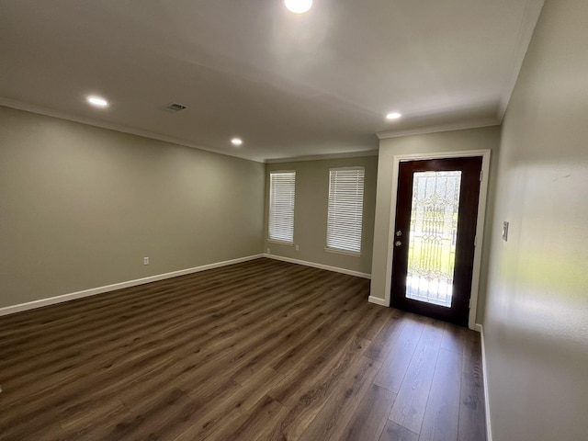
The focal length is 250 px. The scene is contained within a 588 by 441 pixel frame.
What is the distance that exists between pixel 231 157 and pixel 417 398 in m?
5.24

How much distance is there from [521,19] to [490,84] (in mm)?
848

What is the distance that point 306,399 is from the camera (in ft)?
6.23

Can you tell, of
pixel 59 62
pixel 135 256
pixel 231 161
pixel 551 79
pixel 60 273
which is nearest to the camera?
pixel 551 79

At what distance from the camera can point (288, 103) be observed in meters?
2.64

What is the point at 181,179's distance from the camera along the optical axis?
186 inches

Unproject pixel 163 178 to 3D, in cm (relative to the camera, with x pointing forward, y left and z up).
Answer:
(448, 233, 75)

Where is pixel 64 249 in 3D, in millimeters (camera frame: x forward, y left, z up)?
(3447, 3162, -399)

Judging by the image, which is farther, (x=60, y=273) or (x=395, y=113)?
(x=60, y=273)

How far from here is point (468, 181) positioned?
307 centimetres

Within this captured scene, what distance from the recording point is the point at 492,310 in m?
2.16

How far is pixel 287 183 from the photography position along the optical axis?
6.20 metres

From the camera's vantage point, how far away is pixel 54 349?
2.41 metres

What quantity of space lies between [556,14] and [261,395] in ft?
8.79

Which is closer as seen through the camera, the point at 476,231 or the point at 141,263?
the point at 476,231

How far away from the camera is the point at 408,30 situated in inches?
59.5

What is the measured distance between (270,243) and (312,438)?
16.8ft

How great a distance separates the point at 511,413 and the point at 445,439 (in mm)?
684

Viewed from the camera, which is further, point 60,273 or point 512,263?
point 60,273

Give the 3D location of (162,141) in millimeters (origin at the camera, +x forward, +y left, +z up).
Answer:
(4406, 2324, 1385)

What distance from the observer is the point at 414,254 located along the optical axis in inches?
135

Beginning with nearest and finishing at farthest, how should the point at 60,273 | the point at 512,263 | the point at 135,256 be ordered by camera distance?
the point at 512,263
the point at 60,273
the point at 135,256

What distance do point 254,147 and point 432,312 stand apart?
4.06m
